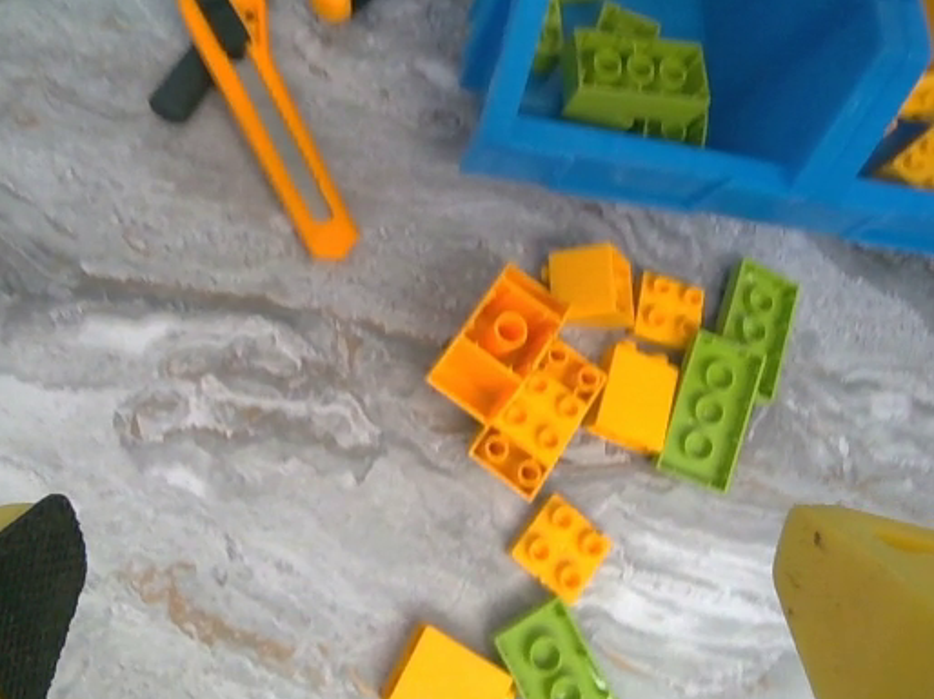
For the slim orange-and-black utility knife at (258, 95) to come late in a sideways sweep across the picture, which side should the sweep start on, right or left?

right

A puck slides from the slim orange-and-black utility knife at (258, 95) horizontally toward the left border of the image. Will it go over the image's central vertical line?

no

